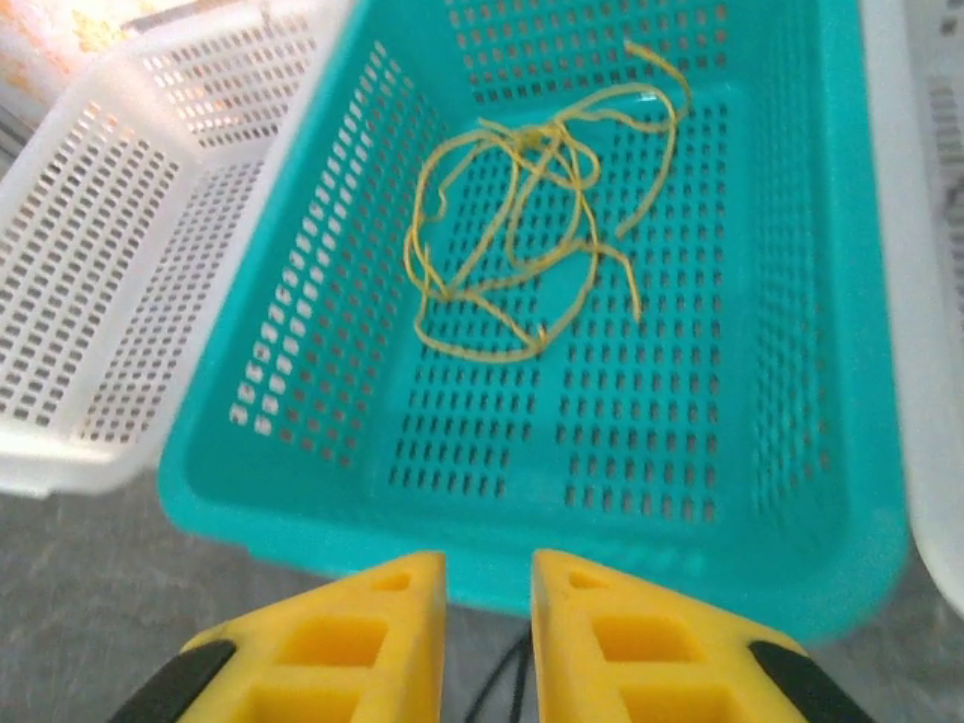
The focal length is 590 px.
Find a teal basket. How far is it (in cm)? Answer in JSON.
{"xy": [704, 448], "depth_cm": 27.0}
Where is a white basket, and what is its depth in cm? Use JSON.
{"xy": [131, 199], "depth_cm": 48.5}
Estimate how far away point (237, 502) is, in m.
0.24
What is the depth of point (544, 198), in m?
0.37
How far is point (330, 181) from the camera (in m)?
0.33
